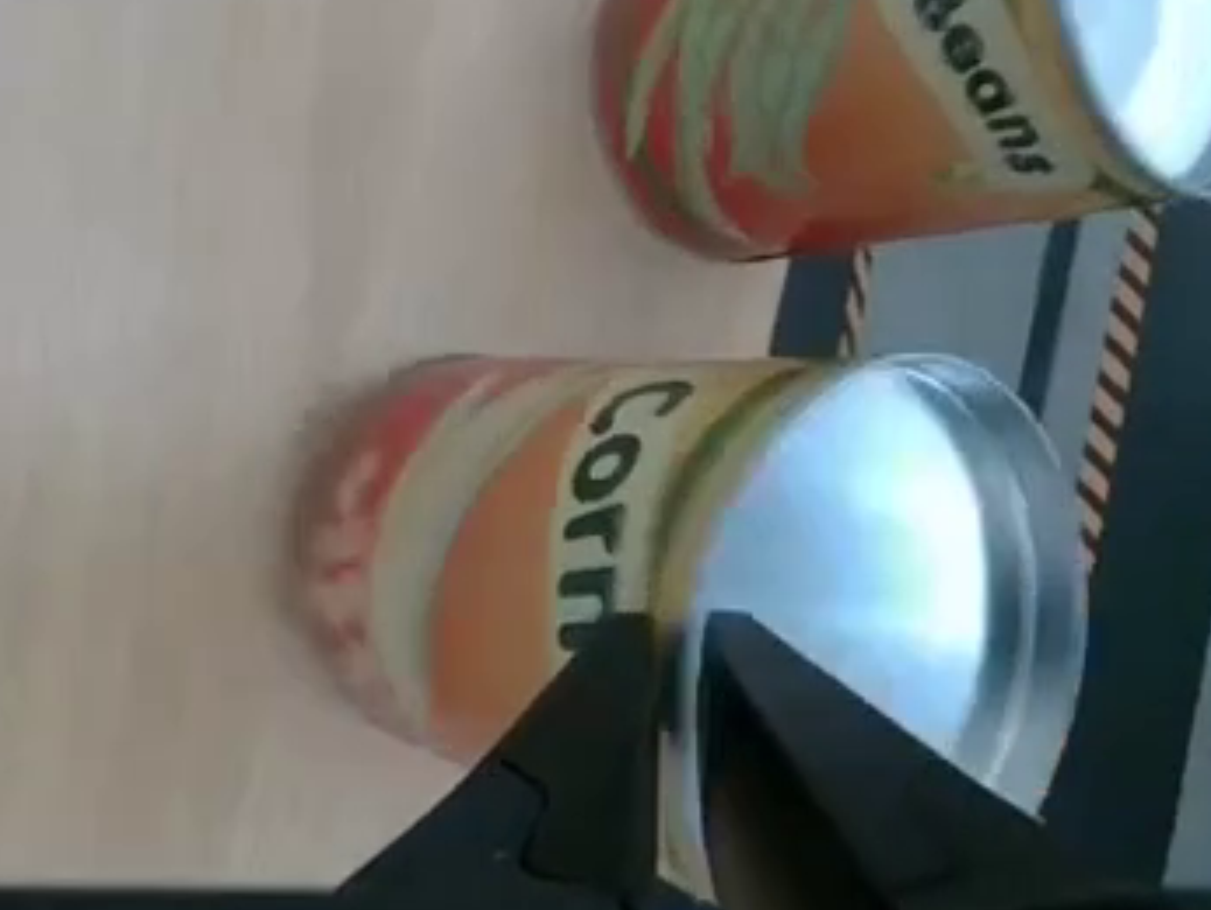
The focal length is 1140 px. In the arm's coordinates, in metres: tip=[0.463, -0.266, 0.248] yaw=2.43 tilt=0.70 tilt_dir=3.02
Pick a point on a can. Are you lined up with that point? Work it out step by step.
Can: pixel (988, 29)
Going straight down, the gripper lands at: (462, 614)
Offset right in the image ~ 0.054 m
Offset up in the image ~ 0.075 m
Image right, in the arm's axes = (cos(yaw), sin(yaw)) = (cos(2.43), sin(2.43)) = (-0.757, 0.653)
Image up, in the arm's axes = (-sin(yaw), cos(yaw)) = (-0.653, -0.757)
Move = offset right * image right + offset up * image up = 0.054 * (-0.757, 0.653) + 0.075 * (-0.653, -0.757) = (-0.090, -0.022) m
New position = tip + move = (0.463, -0.266) + (-0.090, -0.022) = (0.373, -0.288) m
Distance to move = sqrt((-0.090)**2 + (-0.022)**2) = 0.093 m
Lined up (within 0.02 m)? 0.093 >= 0.02, so no
